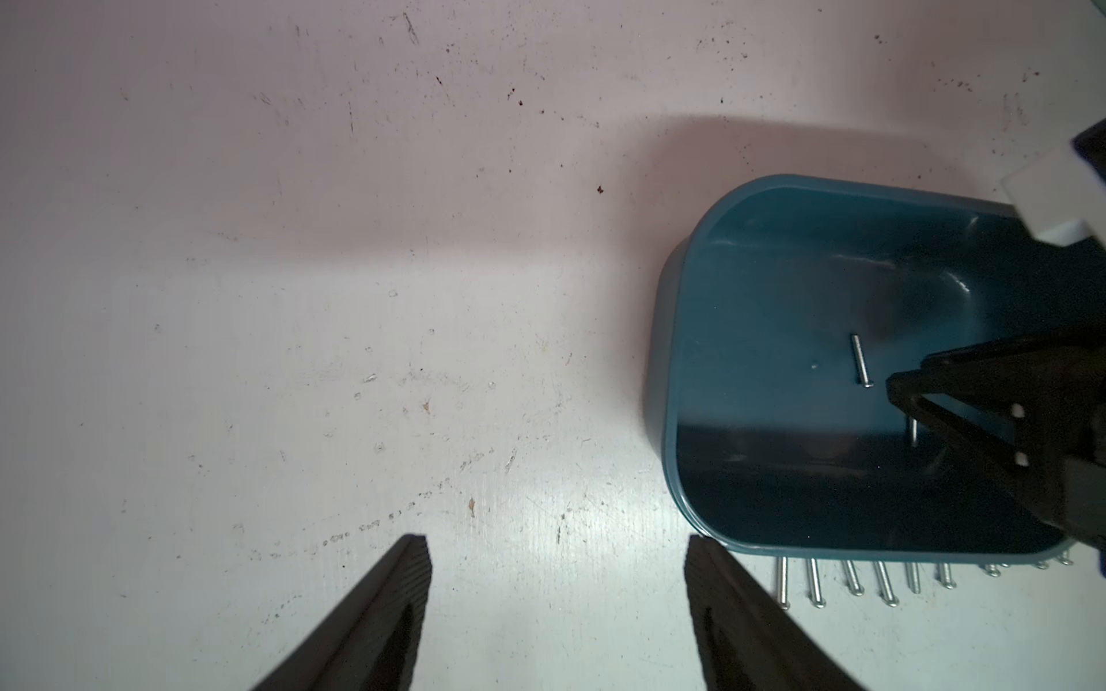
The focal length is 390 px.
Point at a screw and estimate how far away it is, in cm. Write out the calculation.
Pixel: (858, 351)
Endpoints: (851, 334), (868, 388)
Apparent size = √((868 - 851)² + (388 - 334)²) = 57 px
True size ≈ 3.4 cm
Depth = focal length × true size / apparent size = 390 × 3.4 / 57 = 23.3 cm
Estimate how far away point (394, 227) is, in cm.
21.9
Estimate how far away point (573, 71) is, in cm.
22.3
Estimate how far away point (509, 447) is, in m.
0.233
